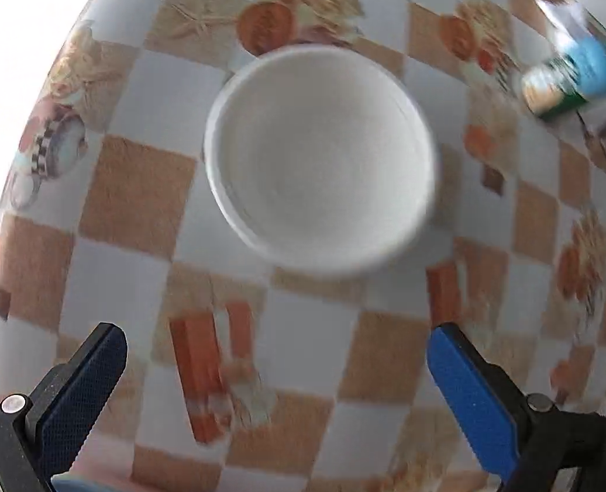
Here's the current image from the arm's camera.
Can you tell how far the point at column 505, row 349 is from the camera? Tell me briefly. Estimated at 25.1 cm.
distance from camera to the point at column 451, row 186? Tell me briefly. 24.1 cm or so.
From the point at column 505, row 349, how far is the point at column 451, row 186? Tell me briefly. roughly 14.0 cm
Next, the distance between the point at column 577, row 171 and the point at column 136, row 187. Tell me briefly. About 39.1 cm.
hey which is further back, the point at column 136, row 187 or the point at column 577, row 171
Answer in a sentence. The more distant is the point at column 577, row 171.
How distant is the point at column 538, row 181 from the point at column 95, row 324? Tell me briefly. Straight line: 35.7 cm.
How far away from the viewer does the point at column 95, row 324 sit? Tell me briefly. Close to 18.5 cm.
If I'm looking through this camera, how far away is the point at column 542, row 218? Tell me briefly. Depth: 26.4 cm.
